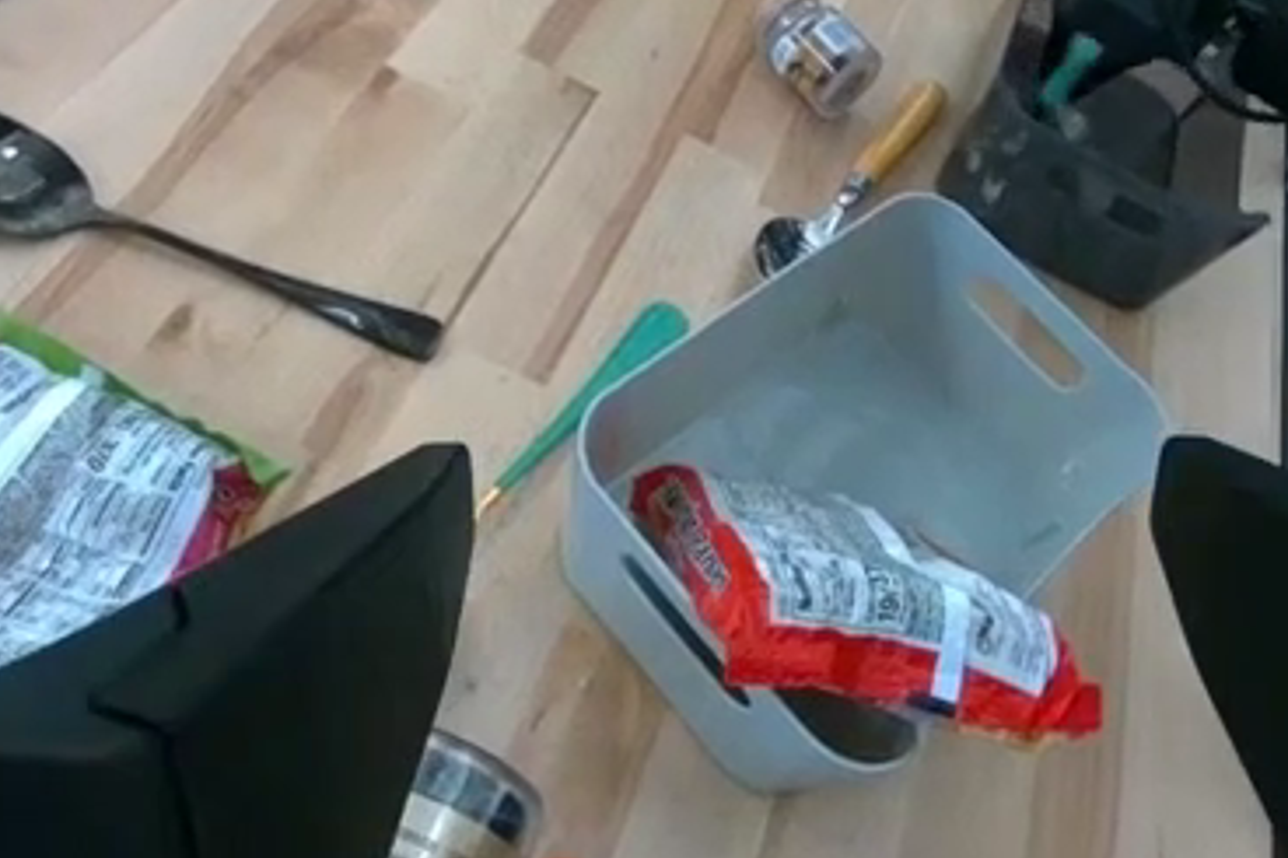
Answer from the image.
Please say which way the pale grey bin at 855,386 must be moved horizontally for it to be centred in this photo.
Left
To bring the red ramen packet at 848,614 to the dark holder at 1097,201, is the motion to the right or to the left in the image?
Right
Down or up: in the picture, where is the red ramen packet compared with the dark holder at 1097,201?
Down
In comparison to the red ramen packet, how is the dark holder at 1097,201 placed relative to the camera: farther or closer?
Farther
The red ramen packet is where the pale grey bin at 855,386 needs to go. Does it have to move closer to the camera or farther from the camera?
Closer
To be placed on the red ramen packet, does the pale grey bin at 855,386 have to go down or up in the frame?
Down
